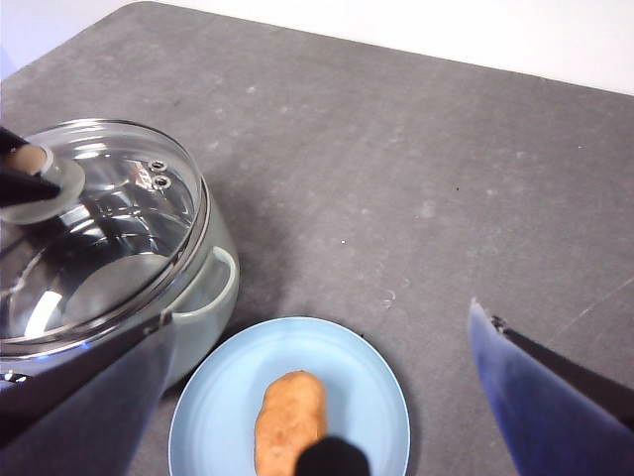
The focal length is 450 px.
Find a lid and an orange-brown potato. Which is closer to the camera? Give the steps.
Lid: at (71, 265), depth ≈ 47.5 cm
Orange-brown potato: at (291, 421), depth ≈ 34.2 cm
Depths: 34.2 < 47.5
Closer to the camera: orange-brown potato
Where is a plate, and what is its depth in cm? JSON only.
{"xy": [219, 406], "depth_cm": 40.2}
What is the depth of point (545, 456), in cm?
9.7
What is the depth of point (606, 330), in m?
0.433
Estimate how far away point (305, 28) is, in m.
0.839
